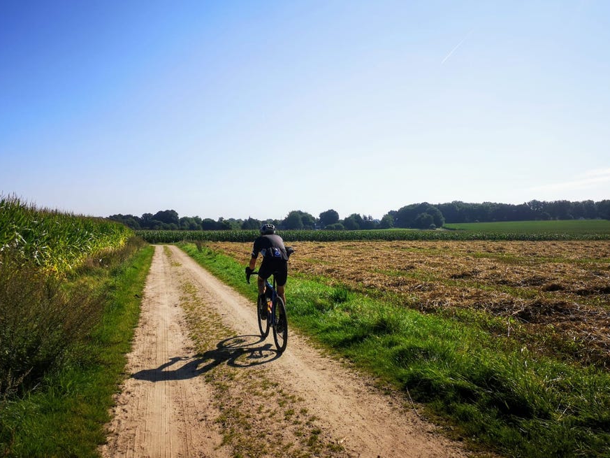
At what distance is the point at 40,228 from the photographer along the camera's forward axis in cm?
1061

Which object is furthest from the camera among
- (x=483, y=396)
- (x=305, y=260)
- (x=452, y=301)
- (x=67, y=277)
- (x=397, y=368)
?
(x=305, y=260)

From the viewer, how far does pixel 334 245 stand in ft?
150

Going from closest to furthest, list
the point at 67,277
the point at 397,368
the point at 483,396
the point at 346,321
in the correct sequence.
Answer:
1. the point at 483,396
2. the point at 397,368
3. the point at 346,321
4. the point at 67,277

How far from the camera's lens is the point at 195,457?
3.49m

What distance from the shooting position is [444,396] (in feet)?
15.4

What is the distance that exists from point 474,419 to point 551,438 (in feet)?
2.50

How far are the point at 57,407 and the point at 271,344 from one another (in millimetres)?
4000

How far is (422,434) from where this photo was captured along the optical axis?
3.95 m

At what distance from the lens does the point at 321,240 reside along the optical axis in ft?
217

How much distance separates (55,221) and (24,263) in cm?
634

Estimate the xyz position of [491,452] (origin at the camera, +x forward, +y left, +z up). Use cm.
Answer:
(359, -206, -248)

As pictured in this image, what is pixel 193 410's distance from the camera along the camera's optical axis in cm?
445

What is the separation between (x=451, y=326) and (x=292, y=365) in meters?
4.29

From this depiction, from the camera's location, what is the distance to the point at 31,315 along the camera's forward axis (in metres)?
4.78

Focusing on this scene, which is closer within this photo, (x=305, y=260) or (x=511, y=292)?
(x=511, y=292)

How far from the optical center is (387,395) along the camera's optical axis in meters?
4.86

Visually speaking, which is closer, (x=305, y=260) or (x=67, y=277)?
(x=67, y=277)

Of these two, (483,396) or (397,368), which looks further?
(397,368)

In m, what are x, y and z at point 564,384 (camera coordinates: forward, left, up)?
(4.76, -3.77, -2.28)

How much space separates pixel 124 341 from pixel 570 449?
7.90 m

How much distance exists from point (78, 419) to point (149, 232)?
64.5m

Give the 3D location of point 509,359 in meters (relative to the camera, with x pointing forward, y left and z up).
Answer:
(5.64, -3.54, -2.27)
